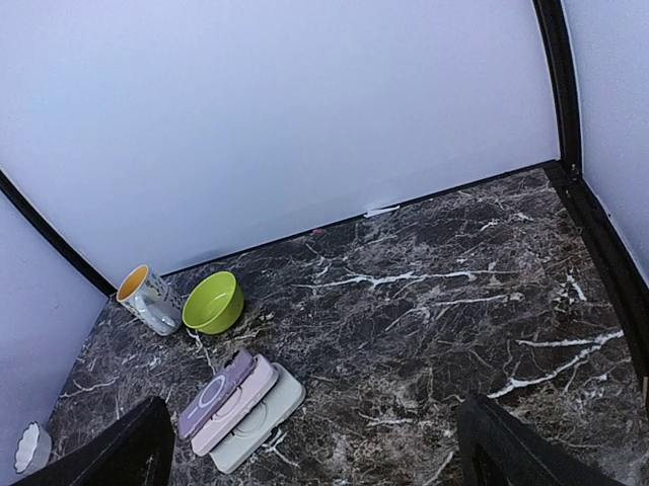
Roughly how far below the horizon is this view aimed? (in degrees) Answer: 36
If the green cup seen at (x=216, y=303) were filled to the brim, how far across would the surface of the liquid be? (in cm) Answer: 10.3
